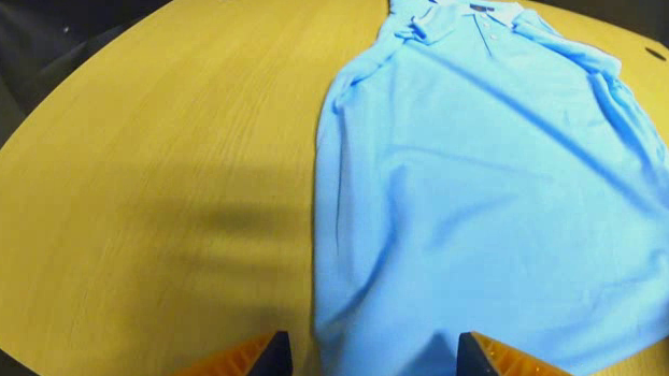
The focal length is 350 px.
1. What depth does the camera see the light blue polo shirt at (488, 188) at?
7.8 in
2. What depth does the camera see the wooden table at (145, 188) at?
8.2 in
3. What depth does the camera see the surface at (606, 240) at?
6.6 in
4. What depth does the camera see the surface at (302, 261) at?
6.8 in
